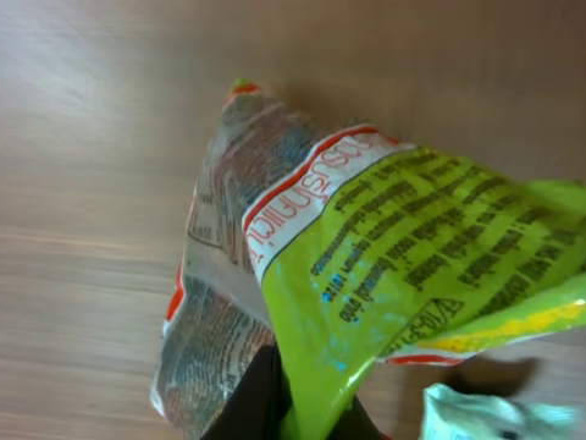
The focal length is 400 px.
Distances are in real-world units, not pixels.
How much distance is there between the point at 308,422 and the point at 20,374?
0.289 m

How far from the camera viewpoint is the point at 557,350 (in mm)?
230

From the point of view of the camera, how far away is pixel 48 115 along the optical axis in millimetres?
211

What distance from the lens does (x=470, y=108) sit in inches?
7.61

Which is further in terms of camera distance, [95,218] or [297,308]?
[95,218]

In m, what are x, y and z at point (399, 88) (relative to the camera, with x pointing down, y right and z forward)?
(-0.064, 0.053, 0.193)

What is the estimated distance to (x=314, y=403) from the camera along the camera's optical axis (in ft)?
0.213

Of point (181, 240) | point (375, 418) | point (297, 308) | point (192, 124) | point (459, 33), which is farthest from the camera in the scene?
point (375, 418)

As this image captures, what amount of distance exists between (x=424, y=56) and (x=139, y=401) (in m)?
0.273

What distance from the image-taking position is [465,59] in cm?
18.7

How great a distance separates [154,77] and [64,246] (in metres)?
0.115

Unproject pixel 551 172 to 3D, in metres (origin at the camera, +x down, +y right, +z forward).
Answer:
(-0.024, 0.132, 0.199)

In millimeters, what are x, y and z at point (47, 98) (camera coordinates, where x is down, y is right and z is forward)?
(-64, -130, 209)

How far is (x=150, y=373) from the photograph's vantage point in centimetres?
26.0

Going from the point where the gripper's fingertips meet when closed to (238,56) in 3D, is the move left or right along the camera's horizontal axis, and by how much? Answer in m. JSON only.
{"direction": "left", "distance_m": 0.027}

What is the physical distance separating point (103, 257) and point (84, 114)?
82mm

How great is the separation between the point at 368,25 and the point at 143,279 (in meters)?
0.186

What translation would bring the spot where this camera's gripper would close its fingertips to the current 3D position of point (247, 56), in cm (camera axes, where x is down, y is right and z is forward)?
(-11.5, -2.3, 10.0)

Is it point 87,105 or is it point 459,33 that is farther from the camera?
point 87,105

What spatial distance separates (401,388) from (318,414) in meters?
0.209

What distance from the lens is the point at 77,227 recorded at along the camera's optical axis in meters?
0.231

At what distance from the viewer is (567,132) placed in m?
0.193

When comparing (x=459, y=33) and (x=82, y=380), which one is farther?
(x=82, y=380)

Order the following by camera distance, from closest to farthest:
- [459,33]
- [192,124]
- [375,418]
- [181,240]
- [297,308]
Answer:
[297,308]
[459,33]
[192,124]
[181,240]
[375,418]

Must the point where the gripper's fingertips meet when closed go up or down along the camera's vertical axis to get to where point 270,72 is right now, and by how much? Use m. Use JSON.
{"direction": "up", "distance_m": 0.107}

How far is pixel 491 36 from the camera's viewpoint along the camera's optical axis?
0.183m

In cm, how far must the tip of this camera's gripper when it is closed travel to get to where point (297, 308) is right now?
2.6
